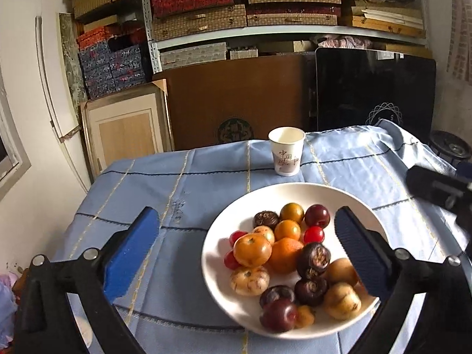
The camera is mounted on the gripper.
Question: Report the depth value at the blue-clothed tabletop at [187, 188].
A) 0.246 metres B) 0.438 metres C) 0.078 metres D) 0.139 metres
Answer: B)

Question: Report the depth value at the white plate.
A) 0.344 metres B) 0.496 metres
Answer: A)

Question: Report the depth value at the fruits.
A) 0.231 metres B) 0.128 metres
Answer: A)

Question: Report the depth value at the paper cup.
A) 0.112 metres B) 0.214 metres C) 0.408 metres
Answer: C)

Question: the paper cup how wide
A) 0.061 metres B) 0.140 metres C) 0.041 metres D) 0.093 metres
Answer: A)

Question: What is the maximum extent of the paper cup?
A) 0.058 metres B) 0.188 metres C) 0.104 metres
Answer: C)

